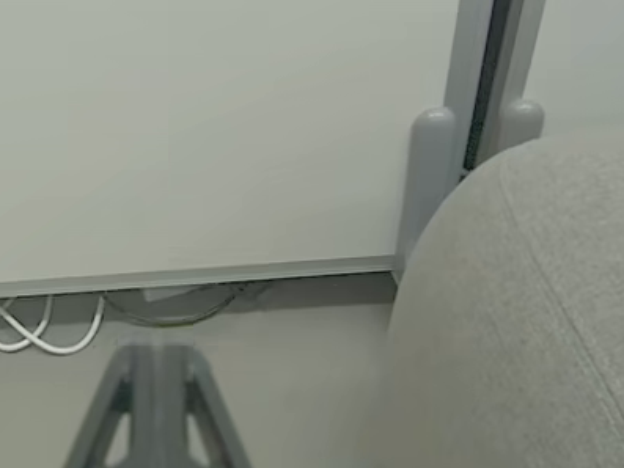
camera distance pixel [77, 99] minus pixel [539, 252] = 0.288 m
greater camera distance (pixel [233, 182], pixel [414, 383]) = Pixel [233, 182]
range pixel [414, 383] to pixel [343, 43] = 0.346 m
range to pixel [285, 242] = 0.813 m
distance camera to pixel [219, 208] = 0.774 m
